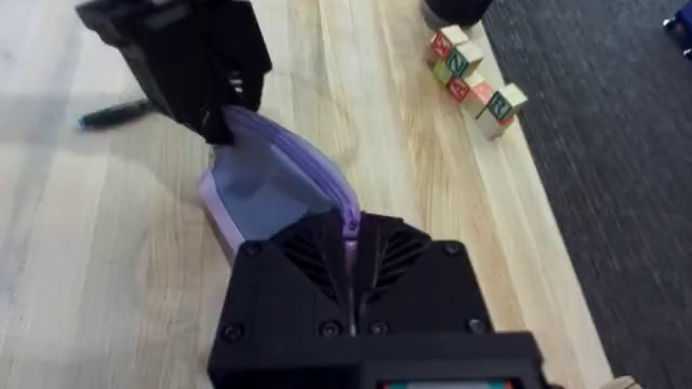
Check whether the surface at <377, 68> lies at a greater depth than the surface at <547, 350>. Answer yes or no.
=> Yes
Distance from the surface at <673, 255> to the surface at <377, 68>? Tell me briefly.
=> Estimated: 180.9 centimetres.
How far away from the viewer does the surface at <450, 217> sit? Tell me briefly.
=> 45.1 centimetres, roughly.
Give me the range from the camera to the surface at <36, 175>. Tell me briefly.
=> 36.0 centimetres from the camera.
I want to know how far the surface at <450, 217> is from the surface at <547, 350>. Tell me briefly.
=> Close to 16.6 centimetres.
